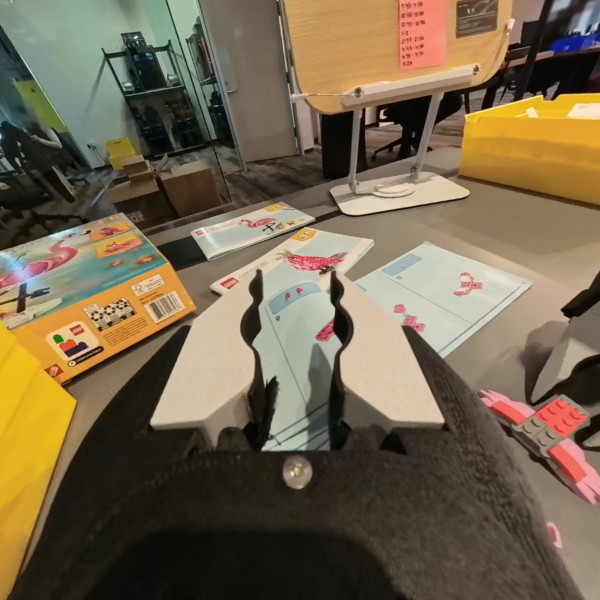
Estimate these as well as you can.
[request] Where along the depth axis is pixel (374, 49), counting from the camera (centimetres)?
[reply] About 35.3 cm.
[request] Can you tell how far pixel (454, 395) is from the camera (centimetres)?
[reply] About 6.9 cm.
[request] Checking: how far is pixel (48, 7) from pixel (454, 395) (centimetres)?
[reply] About 685.0 cm.
